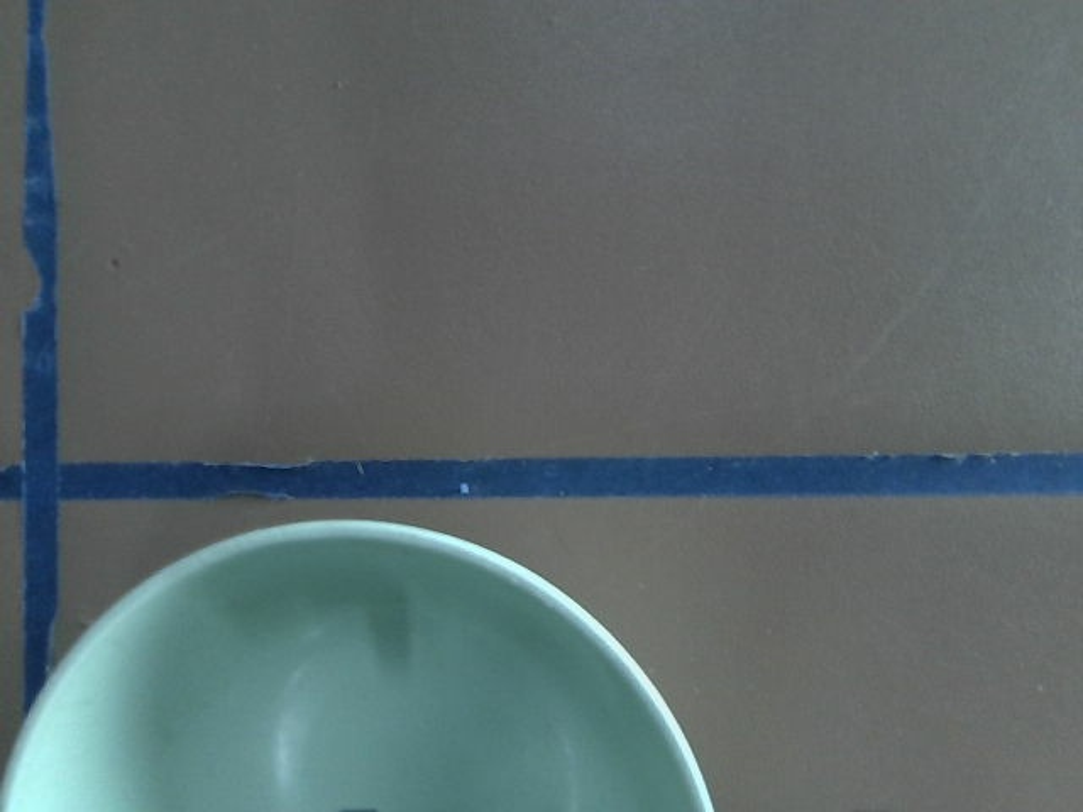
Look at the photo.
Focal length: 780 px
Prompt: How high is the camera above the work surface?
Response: 19.5 centimetres

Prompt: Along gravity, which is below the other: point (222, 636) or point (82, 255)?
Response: point (82, 255)

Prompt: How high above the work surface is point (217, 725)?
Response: 1.9 centimetres

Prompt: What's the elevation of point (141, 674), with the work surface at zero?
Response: 3.6 centimetres

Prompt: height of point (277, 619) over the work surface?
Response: 1.9 centimetres

